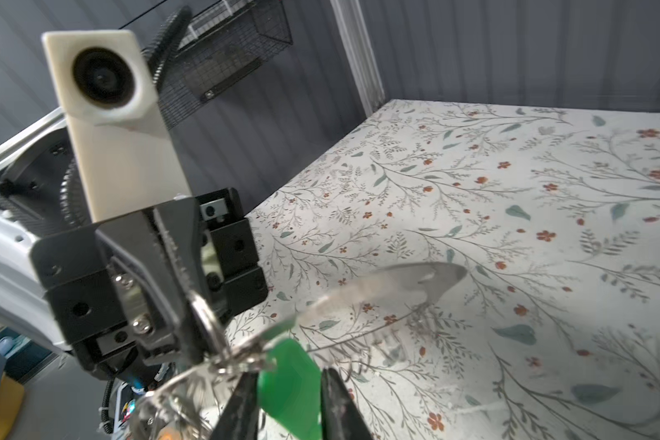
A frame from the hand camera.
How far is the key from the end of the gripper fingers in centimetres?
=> 0.5 cm
